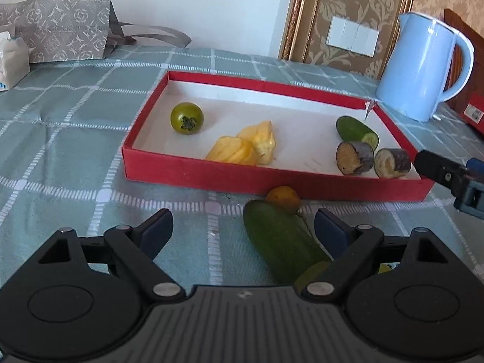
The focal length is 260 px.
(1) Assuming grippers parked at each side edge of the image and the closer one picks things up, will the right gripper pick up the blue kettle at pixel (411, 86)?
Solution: Yes
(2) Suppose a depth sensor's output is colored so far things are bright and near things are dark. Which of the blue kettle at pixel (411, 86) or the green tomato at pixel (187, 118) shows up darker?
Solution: The green tomato
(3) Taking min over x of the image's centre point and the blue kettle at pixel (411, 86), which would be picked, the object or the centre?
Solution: The centre
